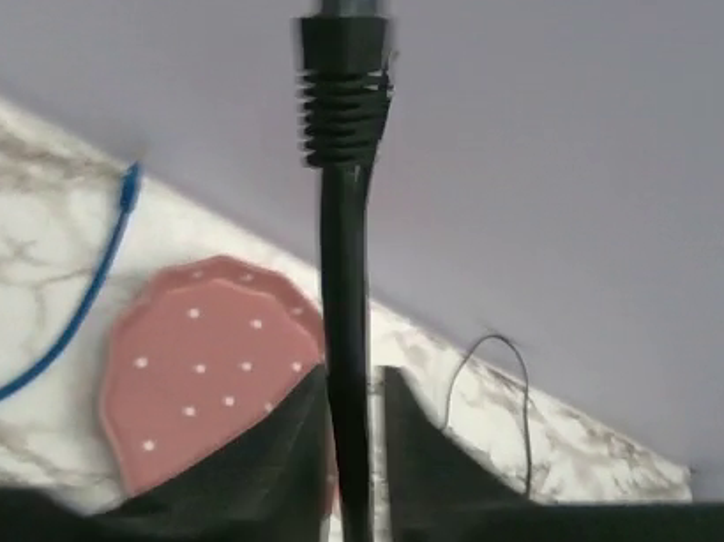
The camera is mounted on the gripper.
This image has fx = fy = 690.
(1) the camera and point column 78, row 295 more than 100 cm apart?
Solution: No.
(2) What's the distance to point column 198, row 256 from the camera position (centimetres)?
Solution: 49.6 cm.
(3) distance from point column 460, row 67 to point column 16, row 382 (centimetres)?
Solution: 29.7 cm.
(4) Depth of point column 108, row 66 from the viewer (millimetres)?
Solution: 404 mm.
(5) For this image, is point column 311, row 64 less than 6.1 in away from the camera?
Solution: Yes.
